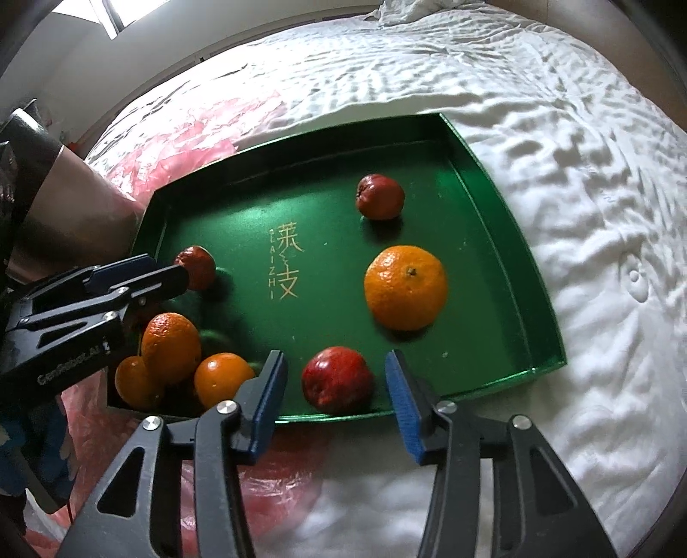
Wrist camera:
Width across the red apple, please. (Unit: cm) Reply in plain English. Somewhere near 3.4 cm.
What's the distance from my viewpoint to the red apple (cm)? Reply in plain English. I'd say 11.2 cm.
